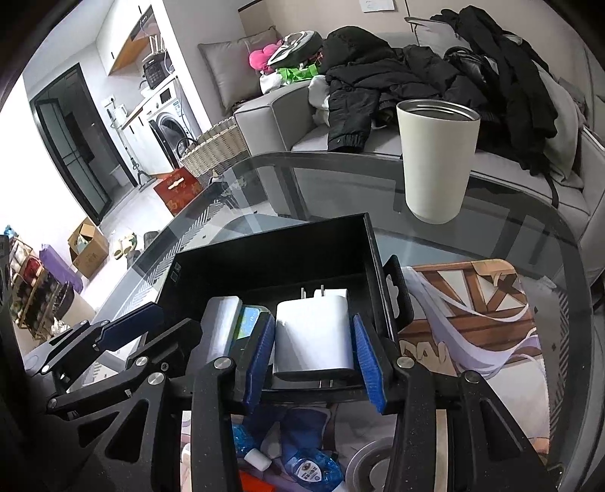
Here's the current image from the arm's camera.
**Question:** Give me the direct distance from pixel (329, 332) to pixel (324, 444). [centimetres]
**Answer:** about 10.0 centimetres

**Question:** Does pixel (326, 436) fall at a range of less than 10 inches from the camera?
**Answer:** yes

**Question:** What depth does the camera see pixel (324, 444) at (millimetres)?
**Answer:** about 131 millimetres

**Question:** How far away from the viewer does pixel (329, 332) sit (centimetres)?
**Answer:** about 11.2 centimetres

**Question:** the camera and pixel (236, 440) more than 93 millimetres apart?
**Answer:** yes

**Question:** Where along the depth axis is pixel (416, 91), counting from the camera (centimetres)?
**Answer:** about 50.4 centimetres

